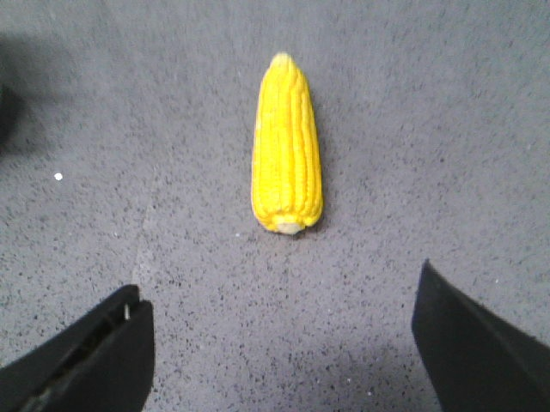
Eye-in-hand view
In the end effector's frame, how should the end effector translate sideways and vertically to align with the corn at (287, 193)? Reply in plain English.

Go 0.006m right and 0.027m down.

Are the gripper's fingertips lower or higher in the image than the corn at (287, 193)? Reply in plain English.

The gripper's fingertips are lower in the image.

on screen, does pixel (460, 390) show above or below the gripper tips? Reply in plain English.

In the image, pixel (460, 390) is below the gripper tips.

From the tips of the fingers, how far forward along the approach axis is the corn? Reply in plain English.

0.169m or so.

